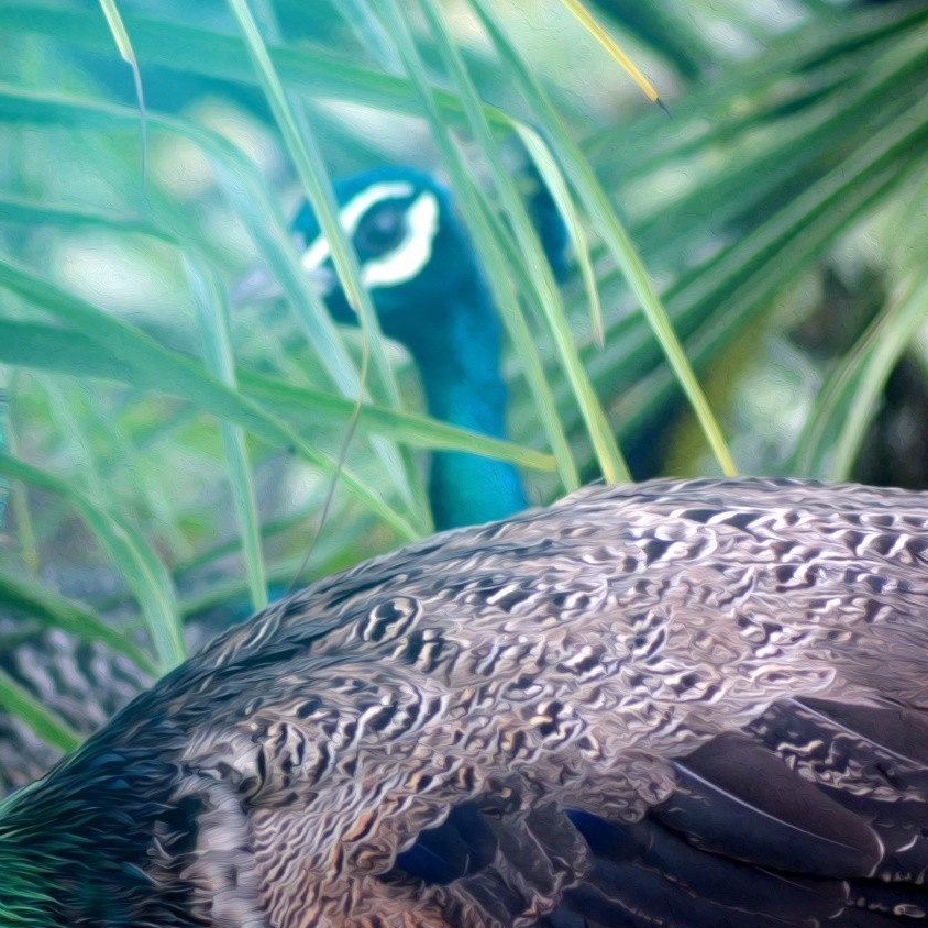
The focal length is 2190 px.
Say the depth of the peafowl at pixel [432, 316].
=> The camera is 72.1 cm from the peafowl at pixel [432, 316].
